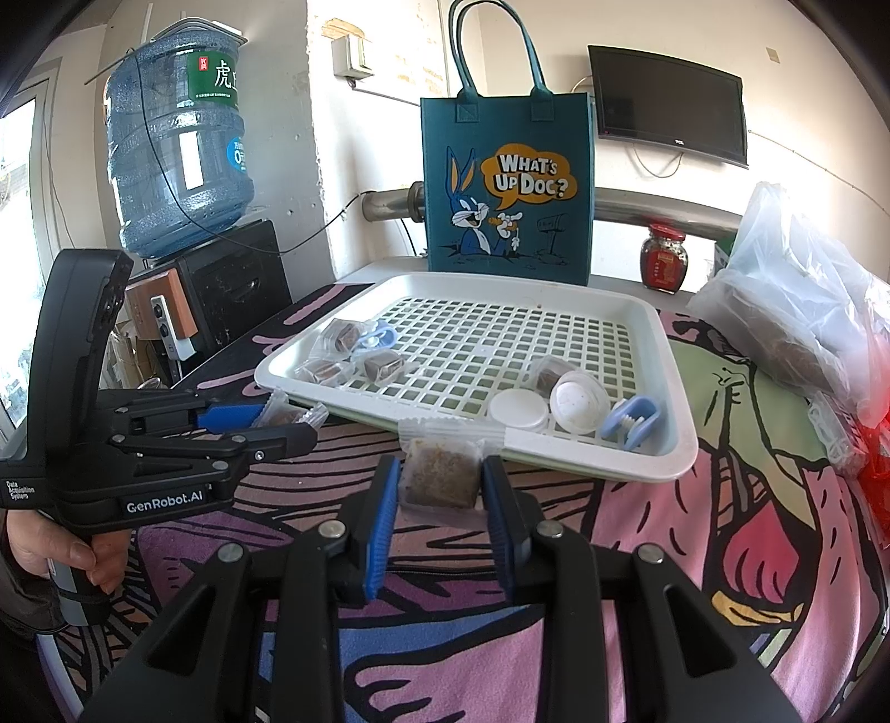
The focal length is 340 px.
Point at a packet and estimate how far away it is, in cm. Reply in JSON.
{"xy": [440, 480], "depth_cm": 11.4}
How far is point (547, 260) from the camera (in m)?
0.467
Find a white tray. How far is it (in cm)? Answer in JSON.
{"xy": [474, 332], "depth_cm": 32.7}
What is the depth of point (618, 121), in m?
0.998
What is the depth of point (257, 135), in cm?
45.7
